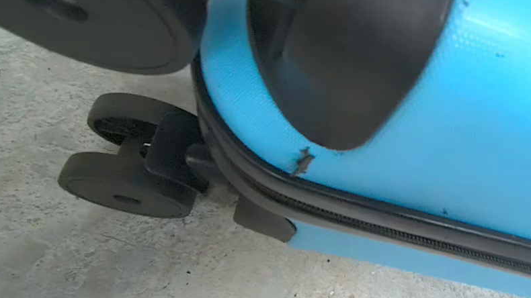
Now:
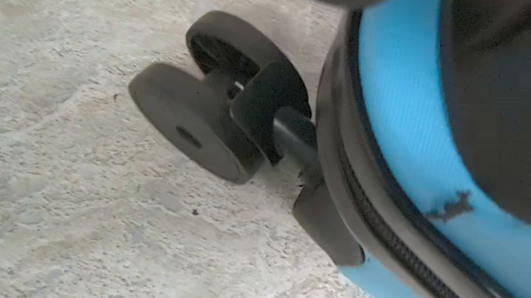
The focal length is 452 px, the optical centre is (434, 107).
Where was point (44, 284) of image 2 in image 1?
out of view
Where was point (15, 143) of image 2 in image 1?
out of view
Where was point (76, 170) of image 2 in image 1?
out of view
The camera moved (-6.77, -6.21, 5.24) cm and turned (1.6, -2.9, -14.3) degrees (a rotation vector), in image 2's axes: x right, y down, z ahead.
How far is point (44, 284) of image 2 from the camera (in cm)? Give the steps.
Same point in image 1: out of view, so can't triangulate
Estimated depth ≈ 17.2 cm
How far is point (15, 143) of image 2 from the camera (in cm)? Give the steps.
Same point in image 1: out of view, so can't triangulate
Estimated depth ≈ 18.1 cm
